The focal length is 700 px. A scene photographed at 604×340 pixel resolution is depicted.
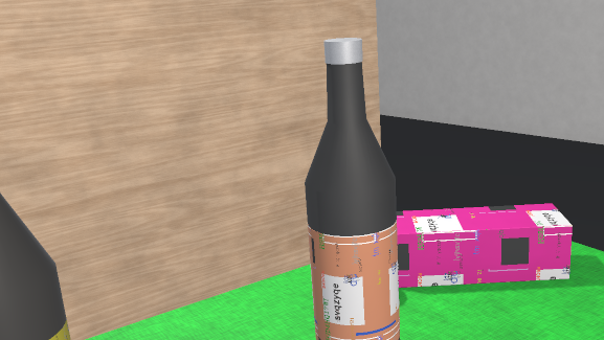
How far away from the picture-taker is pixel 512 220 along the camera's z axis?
79.2cm

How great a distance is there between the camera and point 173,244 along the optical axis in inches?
40.63

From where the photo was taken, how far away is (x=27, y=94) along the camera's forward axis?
88.7 centimetres

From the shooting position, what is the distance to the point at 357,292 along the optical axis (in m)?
0.570

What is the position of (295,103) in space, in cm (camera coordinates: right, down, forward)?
(-0.9, -10.4, 110.0)

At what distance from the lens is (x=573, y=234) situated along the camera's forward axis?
271.8cm

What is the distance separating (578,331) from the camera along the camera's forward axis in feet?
2.201

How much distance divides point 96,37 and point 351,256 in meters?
0.523

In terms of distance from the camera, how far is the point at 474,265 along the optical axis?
0.783 meters

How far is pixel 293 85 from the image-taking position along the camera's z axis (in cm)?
109.1

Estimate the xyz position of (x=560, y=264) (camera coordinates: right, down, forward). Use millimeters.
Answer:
(297, 108, 778)

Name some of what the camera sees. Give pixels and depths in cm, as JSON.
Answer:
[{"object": "box", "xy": [483, 245], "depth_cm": 77.6}]
